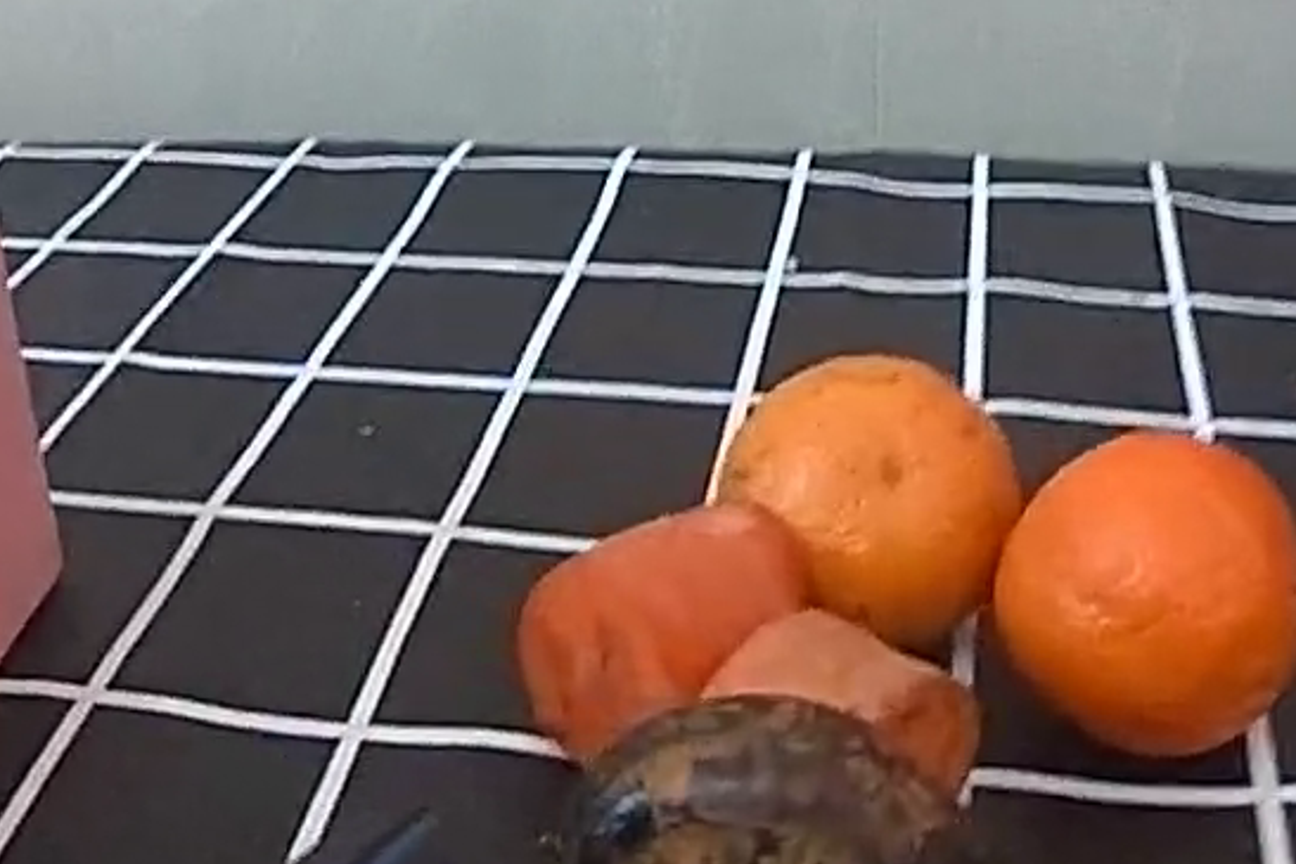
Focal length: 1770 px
Question: If the orange @ (1147, 585) must leave the photo by the nearest side, which way does it travel, right or left?
a) left
b) right
Answer: b) right

Question: If the camera rolled a half turn around its lens axis, which side of the image would the orange @ (1147, 585) be on, right or left?
a) left
b) right
Answer: a) left

